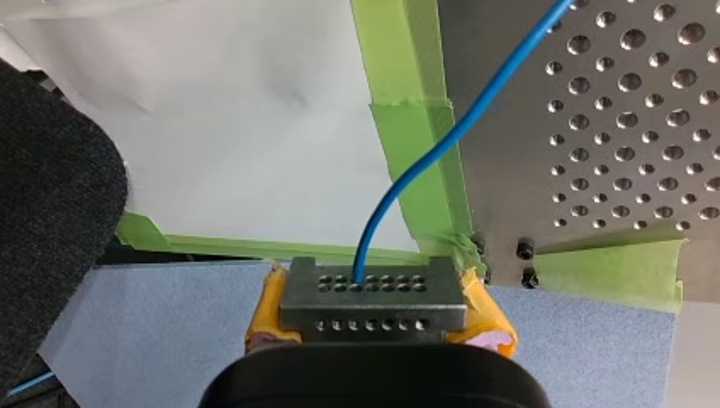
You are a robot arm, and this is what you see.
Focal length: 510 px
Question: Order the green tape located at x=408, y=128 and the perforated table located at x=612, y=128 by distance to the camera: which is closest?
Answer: the perforated table

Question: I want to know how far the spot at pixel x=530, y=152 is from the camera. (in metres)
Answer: 0.266 m

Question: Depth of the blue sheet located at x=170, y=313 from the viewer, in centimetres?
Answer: 50.4 cm

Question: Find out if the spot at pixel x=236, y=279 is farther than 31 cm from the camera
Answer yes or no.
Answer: yes

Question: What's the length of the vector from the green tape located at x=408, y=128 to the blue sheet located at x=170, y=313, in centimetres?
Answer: 34.2 cm

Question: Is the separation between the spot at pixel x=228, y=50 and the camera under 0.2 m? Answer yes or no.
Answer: no

